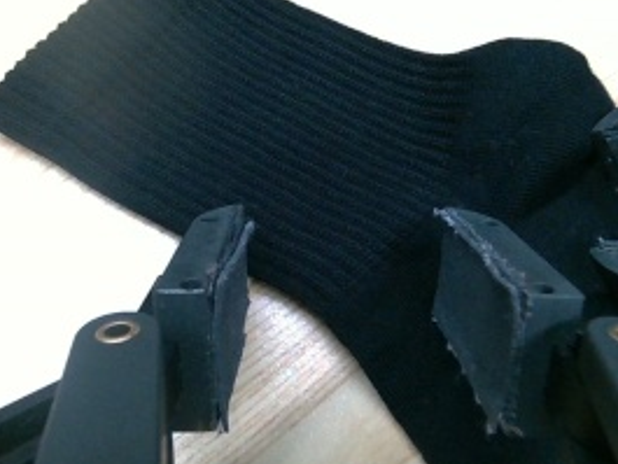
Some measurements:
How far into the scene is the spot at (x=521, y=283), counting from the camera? 7.0 cm
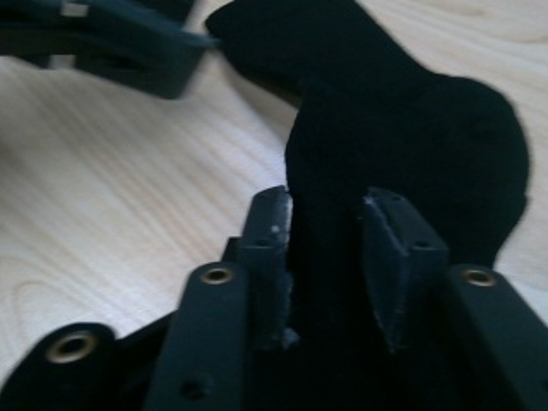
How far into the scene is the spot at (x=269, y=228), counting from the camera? 8.3 cm
